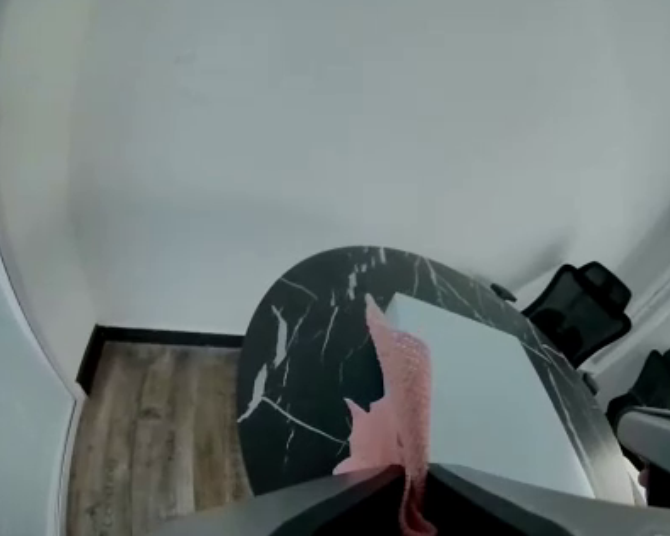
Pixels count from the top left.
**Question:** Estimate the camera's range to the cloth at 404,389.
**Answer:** 0.085 metres

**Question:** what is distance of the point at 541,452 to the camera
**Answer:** 0.162 metres

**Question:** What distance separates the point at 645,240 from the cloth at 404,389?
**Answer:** 2.531 metres

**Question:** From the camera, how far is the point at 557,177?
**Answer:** 0.835 metres

